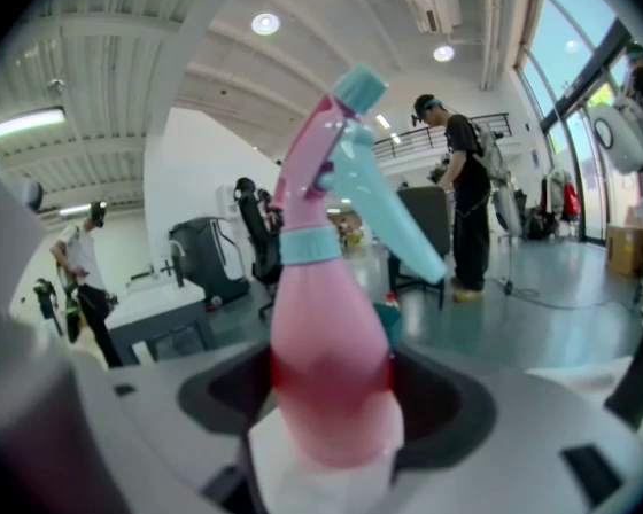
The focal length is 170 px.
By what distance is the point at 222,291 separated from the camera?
190.5 centimetres

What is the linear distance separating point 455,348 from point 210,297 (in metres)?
2.238

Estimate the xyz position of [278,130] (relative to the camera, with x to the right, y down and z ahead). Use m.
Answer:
(-2.075, -5.948, 6.914)

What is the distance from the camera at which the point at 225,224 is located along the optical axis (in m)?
2.096

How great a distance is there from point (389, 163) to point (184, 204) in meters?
5.957

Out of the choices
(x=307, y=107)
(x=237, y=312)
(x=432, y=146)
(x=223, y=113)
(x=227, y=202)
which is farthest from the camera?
(x=307, y=107)

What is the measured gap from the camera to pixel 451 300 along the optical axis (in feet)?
3.561

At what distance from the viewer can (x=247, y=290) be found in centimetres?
225.7

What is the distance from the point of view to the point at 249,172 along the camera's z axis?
364.4 centimetres

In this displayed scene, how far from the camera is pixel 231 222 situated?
316.5cm

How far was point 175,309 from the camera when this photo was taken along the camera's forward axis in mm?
554

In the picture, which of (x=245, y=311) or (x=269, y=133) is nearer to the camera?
(x=245, y=311)

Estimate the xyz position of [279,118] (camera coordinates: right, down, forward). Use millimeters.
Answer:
(-1875, -5985, 6191)

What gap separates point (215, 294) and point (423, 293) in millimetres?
2187

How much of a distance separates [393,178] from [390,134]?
1628 millimetres

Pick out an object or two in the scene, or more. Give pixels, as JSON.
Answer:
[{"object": "pink spray bottle", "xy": [326, 316]}]

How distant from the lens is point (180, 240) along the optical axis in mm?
1677

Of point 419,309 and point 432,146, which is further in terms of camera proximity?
point 432,146
